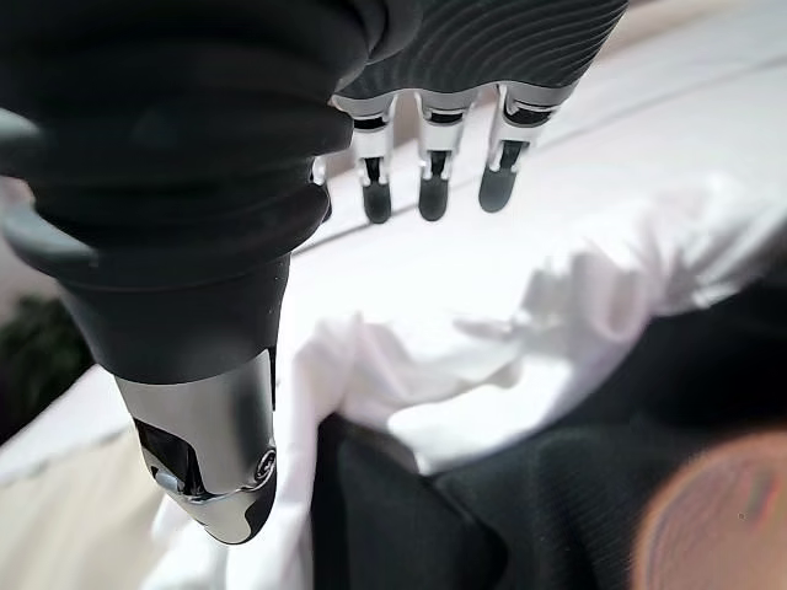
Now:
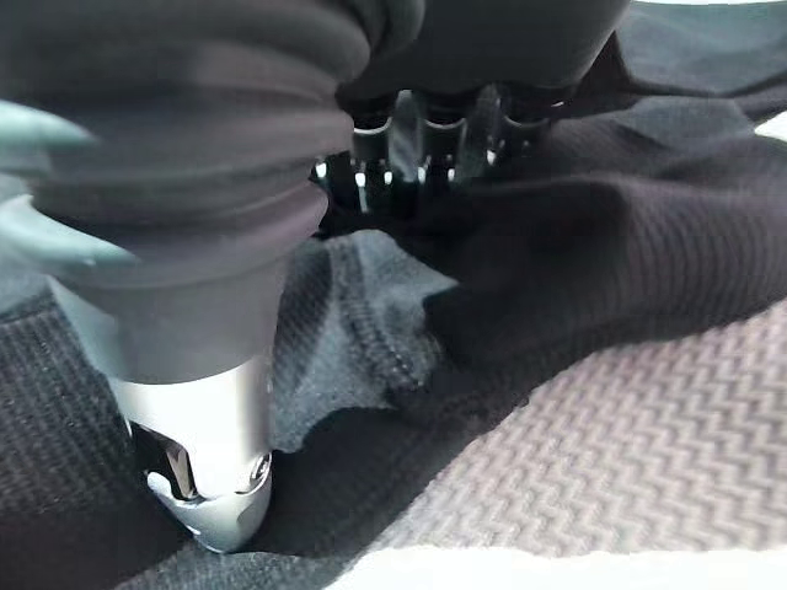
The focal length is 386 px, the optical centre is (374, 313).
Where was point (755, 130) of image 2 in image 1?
out of view
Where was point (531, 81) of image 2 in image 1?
on the gripper
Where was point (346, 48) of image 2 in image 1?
on the gripper
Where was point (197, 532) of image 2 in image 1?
on the gripper
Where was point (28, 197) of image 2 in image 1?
on the gripper
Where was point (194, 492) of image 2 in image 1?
on the gripper
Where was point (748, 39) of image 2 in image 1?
out of view
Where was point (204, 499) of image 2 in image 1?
on the gripper
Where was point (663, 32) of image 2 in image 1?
out of view
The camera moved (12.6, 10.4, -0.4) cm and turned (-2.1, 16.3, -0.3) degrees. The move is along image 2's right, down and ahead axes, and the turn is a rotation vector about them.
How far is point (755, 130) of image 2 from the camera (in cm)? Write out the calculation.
In image 1: out of view, so can't triangulate
Depth ≈ 11.6 cm
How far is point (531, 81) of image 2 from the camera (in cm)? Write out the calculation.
In image 1: it moves with the camera, so can't triangulate
Depth ≈ 7.9 cm
